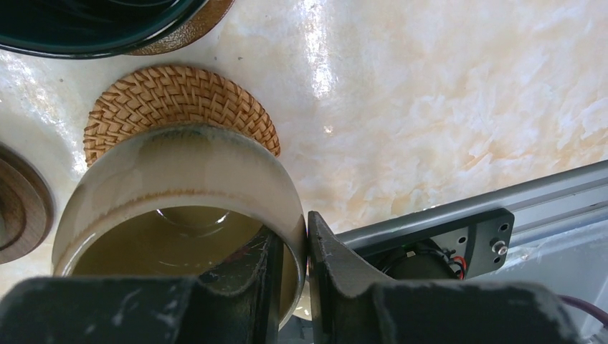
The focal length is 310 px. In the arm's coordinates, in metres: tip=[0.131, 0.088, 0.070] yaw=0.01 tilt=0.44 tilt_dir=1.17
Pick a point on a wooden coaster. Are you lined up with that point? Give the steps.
Wooden coaster: at (208, 17)
Spot straight below the gripper: (280, 164)
Gap right in the image ≈ -0.034 m
Gap up in the image ≈ 0.086 m
Image right, in the arm's axes = (cos(yaw), sin(yaw)) = (cos(0.01), sin(0.01)) = (1.000, 0.010)
Image up, in the arm's axes = (-sin(yaw), cos(yaw)) = (-0.010, 1.000)
Move = gap right * image right + gap up * image up = -0.034 * (1.000, 0.010) + 0.086 * (-0.010, 1.000) = (-0.035, 0.086) m
New position = tip + move = (0.131, 0.088) + (-0.035, 0.086) = (0.096, 0.174) m
Length of the move = sqrt((-0.035)^2 + 0.086^2) = 0.093 m
Lined up (within 0.02 m)? 0.093 >= 0.02, so no
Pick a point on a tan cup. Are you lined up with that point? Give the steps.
Tan cup: at (178, 195)
Spot straight below the gripper: (280, 164)
Gap right in the image ≈ -0.042 m
Gap up in the image ≈ 0.038 m (as if seen from straight overhead; perspective puts the point's pixel below the landing spot)
Image right, in the arm's axes = (cos(yaw), sin(yaw)) = (cos(0.01), sin(0.01)) = (1.000, 0.010)
Image up, in the arm's axes = (-sin(yaw), cos(yaw)) = (-0.010, 1.000)
Move = gap right * image right + gap up * image up = -0.042 * (1.000, 0.010) + 0.038 * (-0.010, 1.000) = (-0.042, 0.038) m
New position = tip + move = (0.131, 0.088) + (-0.042, 0.038) = (0.089, 0.126) m
Length of the move = sqrt((-0.042)^2 + 0.038^2) = 0.057 m
Lined up (within 0.02 m)? 0.057 >= 0.02, so no
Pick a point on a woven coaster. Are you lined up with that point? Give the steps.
Woven coaster: at (165, 94)
Spot straight below the gripper: (280, 164)
Gap right in the image ≈ -0.061 m
Gap up in the image ≈ 0.050 m
Image right, in the arm's axes = (cos(yaw), sin(yaw)) = (cos(0.01), sin(0.01)) = (1.000, 0.010)
Image up, in the arm's axes = (-sin(yaw), cos(yaw)) = (-0.010, 1.000)
Move = gap right * image right + gap up * image up = -0.061 * (1.000, 0.010) + 0.050 * (-0.010, 1.000) = (-0.061, 0.049) m
New position = tip + move = (0.131, 0.088) + (-0.061, 0.049) = (0.070, 0.137) m
Length of the move = sqrt((-0.061)^2 + 0.049^2) = 0.078 m
Lined up (within 0.02 m)? 0.078 >= 0.02, so no
